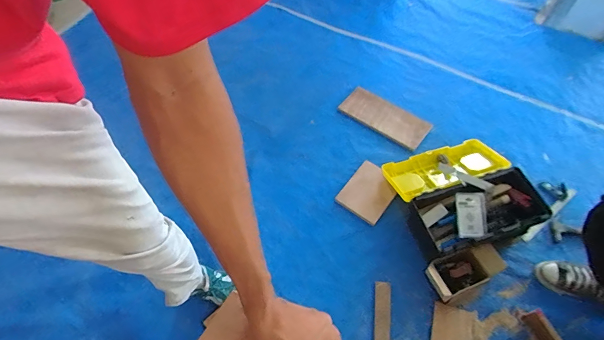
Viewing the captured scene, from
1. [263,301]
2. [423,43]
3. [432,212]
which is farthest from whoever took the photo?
[423,43]

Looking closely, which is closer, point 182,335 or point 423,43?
point 182,335

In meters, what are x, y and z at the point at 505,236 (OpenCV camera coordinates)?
(0.674, 0.220, 1.161)

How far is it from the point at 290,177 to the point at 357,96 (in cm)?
49.7

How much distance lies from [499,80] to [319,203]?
122.0 cm

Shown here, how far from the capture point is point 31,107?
36.6 centimetres

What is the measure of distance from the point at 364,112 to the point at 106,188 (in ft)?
4.059

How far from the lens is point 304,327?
1.261 feet

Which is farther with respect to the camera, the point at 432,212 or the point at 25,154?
the point at 432,212

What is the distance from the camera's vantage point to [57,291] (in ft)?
3.848

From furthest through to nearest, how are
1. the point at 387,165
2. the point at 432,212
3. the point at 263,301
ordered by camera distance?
the point at 387,165 → the point at 432,212 → the point at 263,301

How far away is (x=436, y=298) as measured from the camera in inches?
45.24

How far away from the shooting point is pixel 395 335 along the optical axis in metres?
1.107

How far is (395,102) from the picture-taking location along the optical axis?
1695mm

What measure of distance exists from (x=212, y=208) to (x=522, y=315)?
1.213 meters

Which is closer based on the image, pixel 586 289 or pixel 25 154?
pixel 25 154

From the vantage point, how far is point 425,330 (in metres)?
1.113

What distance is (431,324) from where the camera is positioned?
1.118 metres

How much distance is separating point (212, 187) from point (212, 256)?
0.903 metres

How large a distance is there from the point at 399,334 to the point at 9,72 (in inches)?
45.16

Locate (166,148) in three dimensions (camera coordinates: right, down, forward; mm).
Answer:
(-118, -19, 306)

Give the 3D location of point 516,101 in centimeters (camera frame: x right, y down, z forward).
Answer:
(104.6, -33.5, 170.7)

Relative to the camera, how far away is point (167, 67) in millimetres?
281
